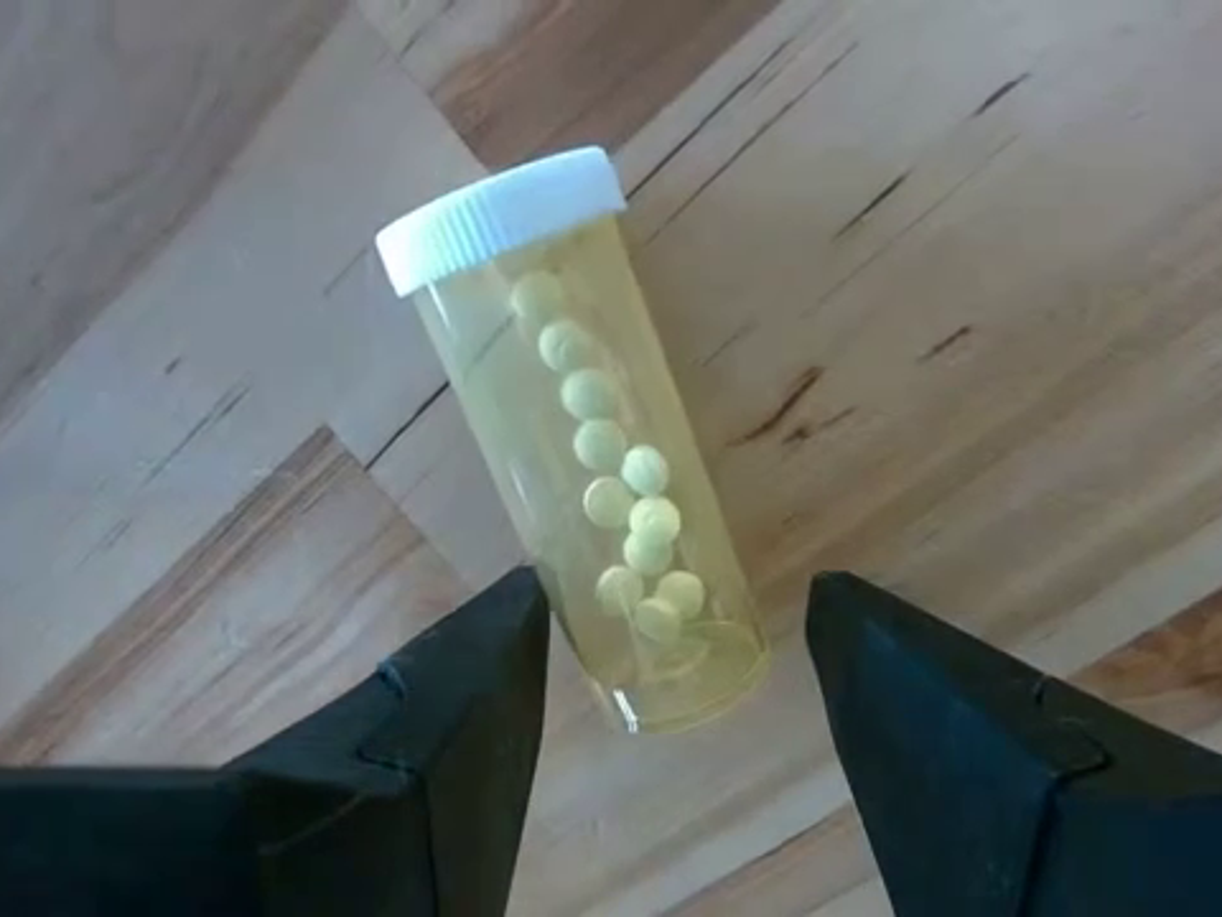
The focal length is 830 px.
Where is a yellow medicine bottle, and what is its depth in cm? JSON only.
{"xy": [617, 485], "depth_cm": 9.2}
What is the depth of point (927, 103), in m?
0.091
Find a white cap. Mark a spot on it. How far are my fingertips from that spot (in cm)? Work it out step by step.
Where the fingertips would meet: at (700, 609), depth ≈ 11.0 cm
White cap: at (497, 217), depth ≈ 8.4 cm
Ahead = object depth - fingertip depth = 8.4 - 11.0 = -2.6 cm
Right of the fingertips ≈ -2.3 cm
Down from the fingertips ≈ -4.4 cm
Distance = √(ahead² + right² + down²) = √((-2.6)² + (-2.3)² + (-4.4)²) = 5.6 cm
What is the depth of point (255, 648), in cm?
12.8
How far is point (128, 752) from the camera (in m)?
0.139
